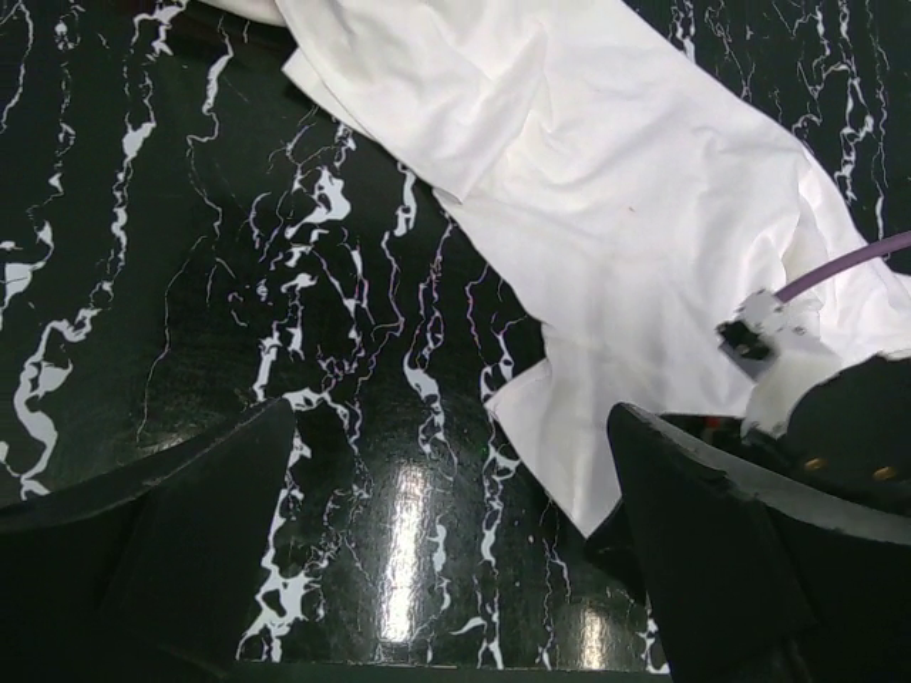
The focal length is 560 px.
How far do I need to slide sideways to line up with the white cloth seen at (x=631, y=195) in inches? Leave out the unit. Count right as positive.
5.6
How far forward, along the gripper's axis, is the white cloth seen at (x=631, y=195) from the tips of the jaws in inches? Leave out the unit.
12.1
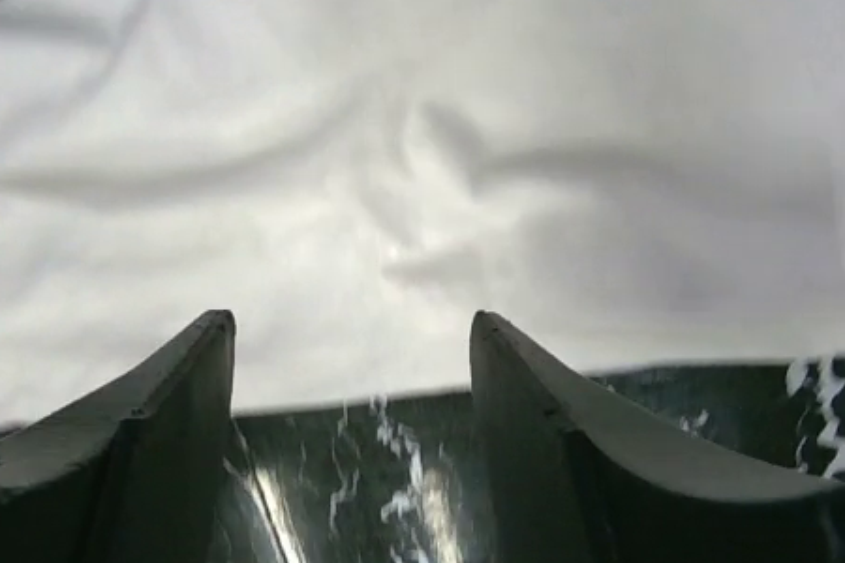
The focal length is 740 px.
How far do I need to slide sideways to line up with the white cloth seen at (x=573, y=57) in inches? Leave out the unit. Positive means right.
3.0
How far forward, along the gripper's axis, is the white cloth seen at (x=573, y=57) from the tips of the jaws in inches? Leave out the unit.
5.0
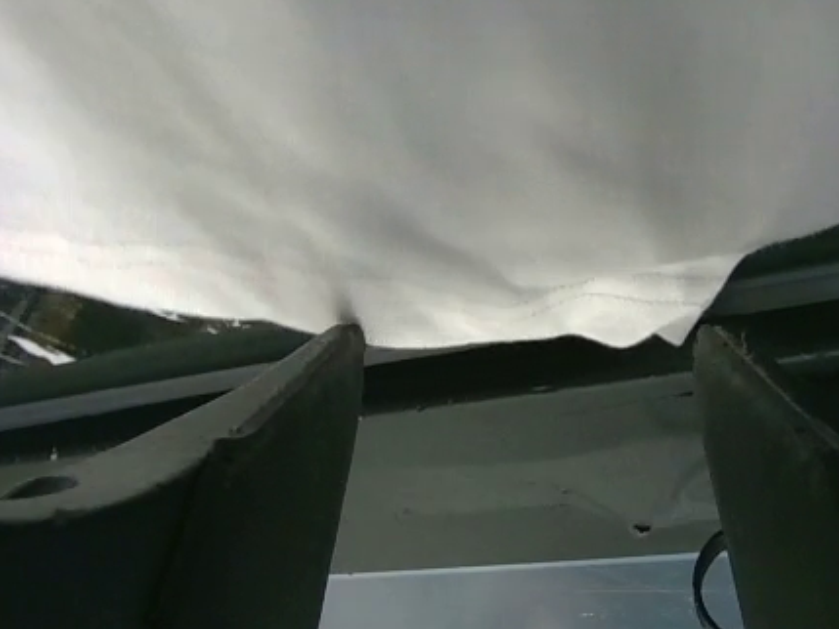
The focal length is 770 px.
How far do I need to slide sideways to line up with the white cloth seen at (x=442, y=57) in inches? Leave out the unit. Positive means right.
-0.4
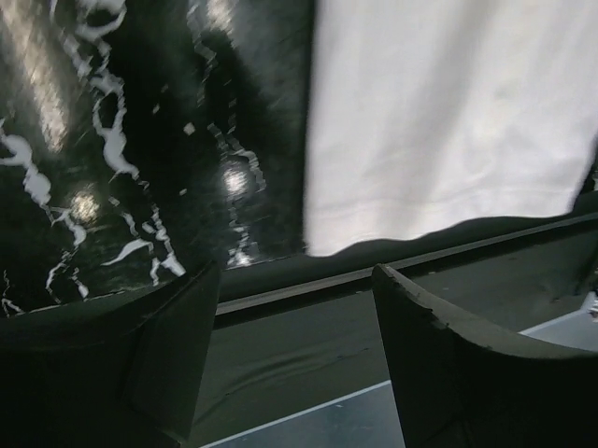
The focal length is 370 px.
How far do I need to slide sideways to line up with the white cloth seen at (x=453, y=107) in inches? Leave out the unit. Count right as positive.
3.0
